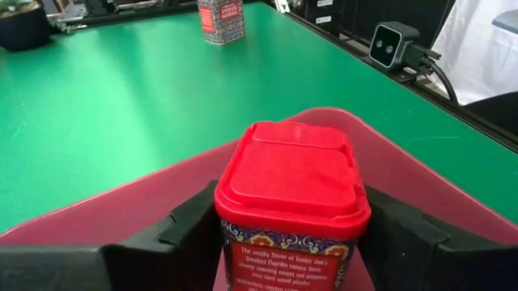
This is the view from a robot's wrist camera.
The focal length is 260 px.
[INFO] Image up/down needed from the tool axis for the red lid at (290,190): up
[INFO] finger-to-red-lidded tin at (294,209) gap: 1.5 inches
